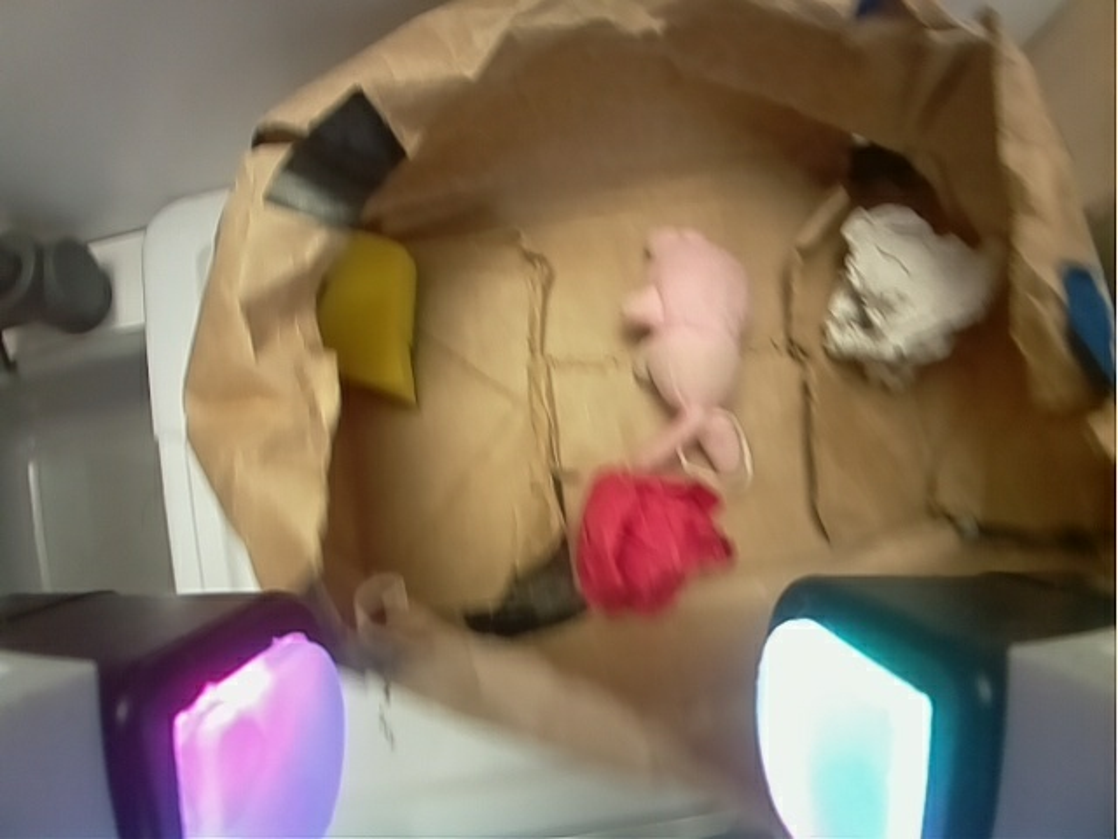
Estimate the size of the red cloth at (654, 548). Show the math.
Physical span ≈ 4.8 cm
Endpoints: (644, 614), (666, 476)
Span in pixels = √((666 - 644)² + (614 - 476)²) = 140 px
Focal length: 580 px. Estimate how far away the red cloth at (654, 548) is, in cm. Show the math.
Depth = focal length · physical span / span in pixels = 580 · 4.8 / 140 = 19.9 cm
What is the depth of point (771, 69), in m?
0.190
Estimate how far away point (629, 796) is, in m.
0.223
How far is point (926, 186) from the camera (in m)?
0.215
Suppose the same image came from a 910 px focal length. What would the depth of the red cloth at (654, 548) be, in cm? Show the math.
Depth = focal length · physical span / span in pixels = 910 · 4.8 / 140 = 31.2 cm
